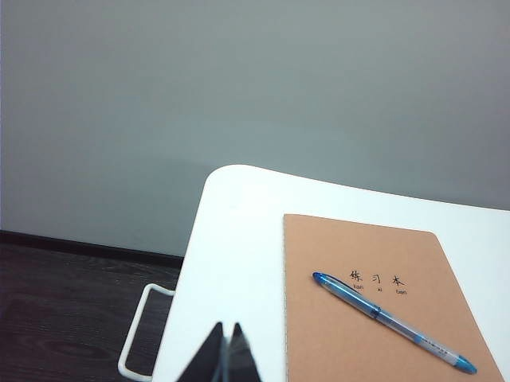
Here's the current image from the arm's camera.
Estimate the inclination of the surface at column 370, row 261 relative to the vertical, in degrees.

about 90°

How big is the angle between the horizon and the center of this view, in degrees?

about 38°

